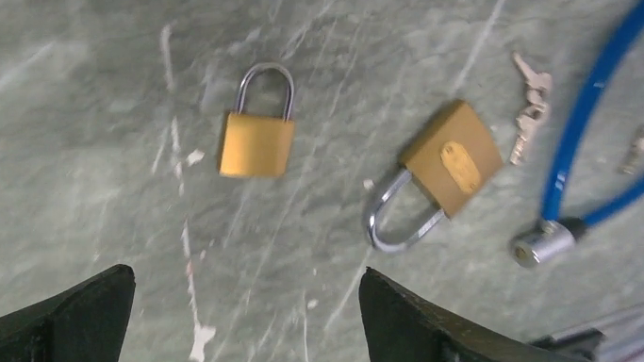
### After a left-right flip of the image, is the thin key at pixel (538, 79) to the left or right of the brass padlock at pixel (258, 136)?
Left.

### If paper is unrolled rightward across the image from beyond both, which of the brass padlock or the thin key at pixel (538, 79) vanishes under it first?
The brass padlock.

### In a NumPy image array indexed as img[row, col] with row 0 at the top, is the row index of the brass padlock larger than that of the thin key at pixel (538, 79)?
Yes.

### In image coordinates where y increases downward, which object has the bigger y value: the thin key at pixel (538, 79) or the brass padlock?
The brass padlock.

